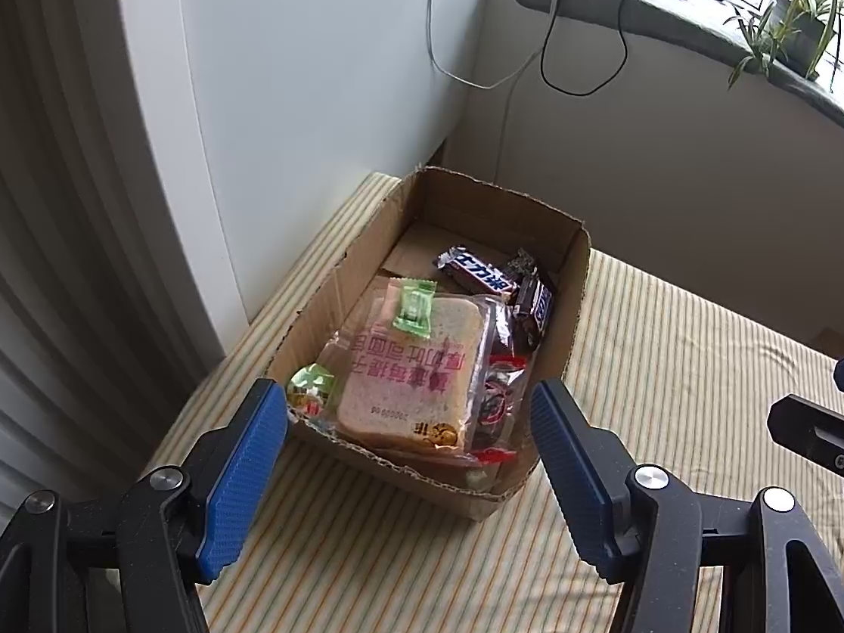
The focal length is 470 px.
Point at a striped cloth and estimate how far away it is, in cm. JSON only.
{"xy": [402, 610], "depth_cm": 22.6}
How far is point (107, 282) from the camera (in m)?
0.328
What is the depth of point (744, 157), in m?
0.629
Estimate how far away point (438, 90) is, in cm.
62.9
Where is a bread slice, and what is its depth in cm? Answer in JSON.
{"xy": [407, 395], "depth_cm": 26.9}
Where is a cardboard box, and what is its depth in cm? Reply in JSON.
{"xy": [432, 211], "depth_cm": 44.0}
